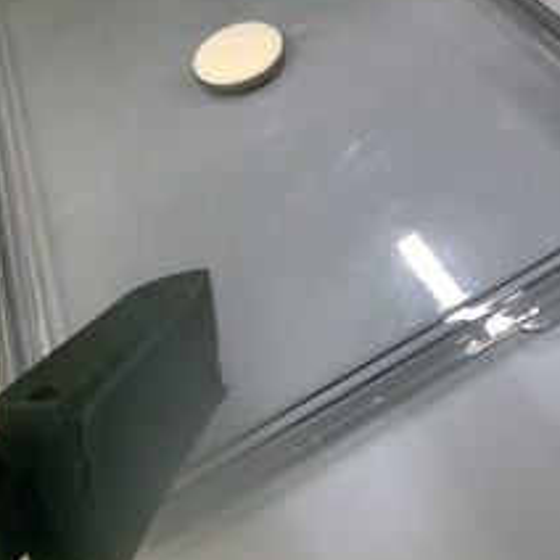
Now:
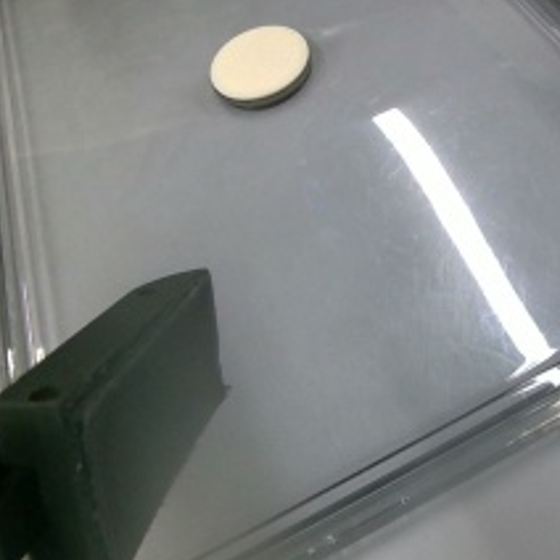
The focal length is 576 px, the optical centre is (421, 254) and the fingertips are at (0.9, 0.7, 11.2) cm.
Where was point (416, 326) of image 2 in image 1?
[386, 262]
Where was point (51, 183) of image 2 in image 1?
[47, 167]
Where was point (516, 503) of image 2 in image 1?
[478, 397]
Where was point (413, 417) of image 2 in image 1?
[384, 335]
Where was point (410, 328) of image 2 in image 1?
[381, 264]
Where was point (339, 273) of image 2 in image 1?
[315, 224]
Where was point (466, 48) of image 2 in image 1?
[423, 34]
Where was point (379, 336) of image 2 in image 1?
[353, 273]
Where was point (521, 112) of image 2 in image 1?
[473, 83]
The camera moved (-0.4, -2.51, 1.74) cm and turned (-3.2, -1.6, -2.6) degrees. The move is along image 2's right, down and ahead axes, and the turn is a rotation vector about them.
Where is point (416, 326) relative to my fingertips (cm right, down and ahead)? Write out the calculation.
In image 1: (386, 262)
Lens distortion: small
Corrected for the turn = (386, 262) rotated by (3.2, 1.6, 2.6) degrees = (403, 229)
Parallax in y = 229 - 326 = -97 px
Pixels from centre = 229 - 254 = -25 px
Depth = (focal length * move down - pixels from centre * move ahead) / parallax = (576 * (-2.51) - (-25) * 1.74) / (-97) = (-1445.76 - (-43.5)) / (-97) = -1402.26 / (-97) = 14.5 cm
Right of the camera = (x - centre x) * depth / focal length = (416 - 421) * 14.5 / 576 = -0.1 cm
Down from the camera = (y - centre y) * depth / focal length = (326 - 254) * 14.5 / 576 = 1.8 cm
From the fingertips = (right, down, depth) - fingertips = (-0.1, 1.8, 14.5) - (0.9, 0.7, 11.2) = (-1.0, 1.1, 3.3) cm
Between the fingers? no
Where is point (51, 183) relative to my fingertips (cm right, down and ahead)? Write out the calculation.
In image 1: (47, 167)
Lens distortion: small
Corrected for the turn = (47, 167) rotated by (3.2, 1.6, 2.6) degrees = (71, 119)
Parallax in y = 119 - 183 = -64 px
Pixels from centre = 119 - 254 = -135 px
Depth = (focal length * move down - pixels from centre * move ahead) / parallax = (576 * (-2.51) - (-135) * 1.74) / (-64) = (-1445.76 - (-234.9)) / (-64) = -1210.86 / (-64) = 18.9 cm
Right of the camera = (x - centre x) * depth / focal length = (51 - 421) * 18.9 / 576 = -12.1 cm
Down from the camera = (y - centre y) * depth / focal length = (183 - 254) * 18.9 / 576 = -2.3 cm
From the fingertips = (right, down, depth) - fingertips = (-12.1, -2.3, 18.9) - (0.9, 0.7, 11.2) = (-13.0, -3.0, 7.7) cm
Between the fingers? no
